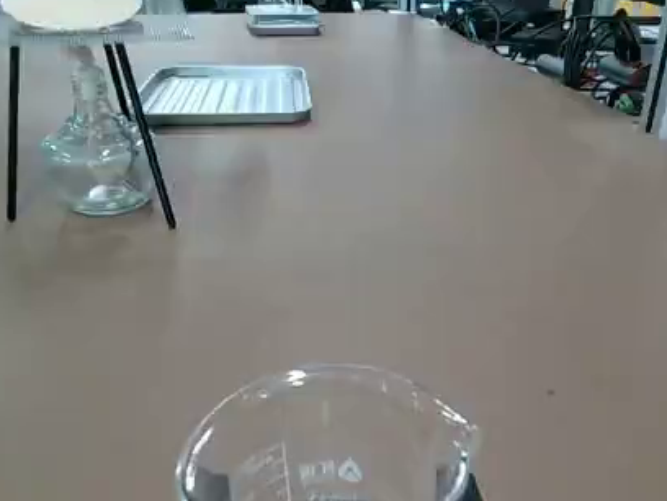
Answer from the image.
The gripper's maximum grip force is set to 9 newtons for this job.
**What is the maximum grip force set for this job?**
9 newtons

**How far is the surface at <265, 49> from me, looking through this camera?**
Depth: 1.123 metres.

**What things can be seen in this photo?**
There is a glass beaker, an alcohol lamp, a stand with black legs, metal trays and a bundle of cables on a table.

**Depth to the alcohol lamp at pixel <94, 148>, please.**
I'd say 0.446 metres.

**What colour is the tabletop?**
The tabletop is brown.

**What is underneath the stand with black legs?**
a glass alcohol lamp

